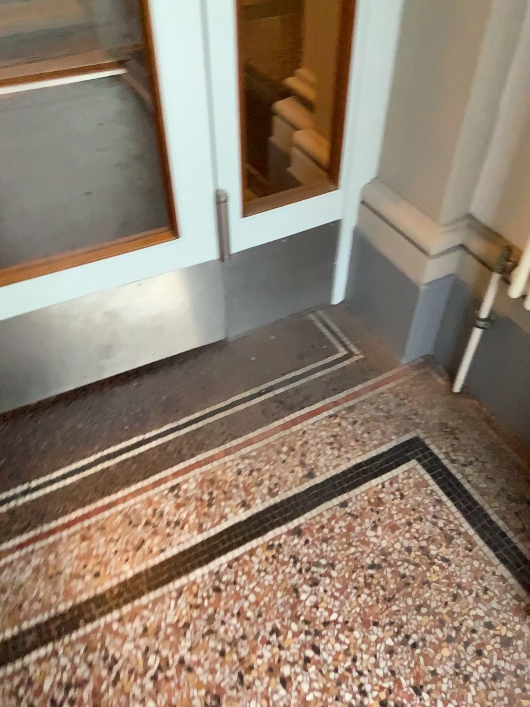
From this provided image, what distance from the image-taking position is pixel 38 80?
127 inches

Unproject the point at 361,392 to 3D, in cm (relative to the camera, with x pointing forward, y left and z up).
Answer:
(164, -27, -13)

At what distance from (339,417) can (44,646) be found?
869 millimetres

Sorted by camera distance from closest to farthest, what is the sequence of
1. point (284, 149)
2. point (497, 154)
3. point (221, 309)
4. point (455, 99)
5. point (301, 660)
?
point (301, 660) < point (455, 99) < point (497, 154) < point (221, 309) < point (284, 149)

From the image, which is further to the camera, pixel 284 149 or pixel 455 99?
pixel 284 149

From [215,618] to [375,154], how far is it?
47.2 inches

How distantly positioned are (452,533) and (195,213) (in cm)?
97

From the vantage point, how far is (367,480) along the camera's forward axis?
1.45 metres

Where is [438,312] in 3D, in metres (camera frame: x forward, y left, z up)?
(1.63, -0.49, 0.09)

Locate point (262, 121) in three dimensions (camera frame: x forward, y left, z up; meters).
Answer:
(2.15, 0.01, 0.82)

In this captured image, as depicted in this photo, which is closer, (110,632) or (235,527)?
(110,632)

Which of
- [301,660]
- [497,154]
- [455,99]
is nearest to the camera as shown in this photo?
[301,660]

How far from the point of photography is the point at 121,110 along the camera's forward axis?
2.97 meters

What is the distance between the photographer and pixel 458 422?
157 centimetres

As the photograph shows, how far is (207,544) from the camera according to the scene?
1.33 meters

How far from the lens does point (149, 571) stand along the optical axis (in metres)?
1.29

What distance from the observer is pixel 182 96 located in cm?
123

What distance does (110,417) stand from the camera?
1590 millimetres

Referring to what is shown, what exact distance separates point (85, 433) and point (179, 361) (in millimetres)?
340

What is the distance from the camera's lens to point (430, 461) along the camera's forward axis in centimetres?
149

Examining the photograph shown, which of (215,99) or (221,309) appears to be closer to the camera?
(215,99)

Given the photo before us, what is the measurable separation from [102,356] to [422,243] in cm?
90

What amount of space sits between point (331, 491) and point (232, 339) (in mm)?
572
